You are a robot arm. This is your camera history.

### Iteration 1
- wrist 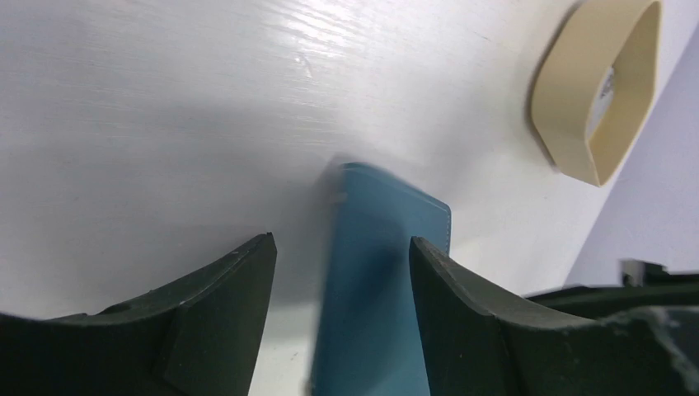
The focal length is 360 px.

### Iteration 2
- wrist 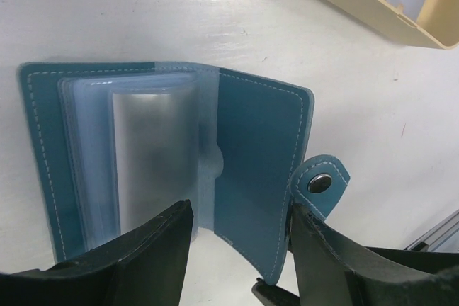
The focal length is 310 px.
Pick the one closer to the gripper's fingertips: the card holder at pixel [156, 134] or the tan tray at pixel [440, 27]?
card holder
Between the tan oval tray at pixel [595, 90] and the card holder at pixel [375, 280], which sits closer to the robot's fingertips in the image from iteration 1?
card holder
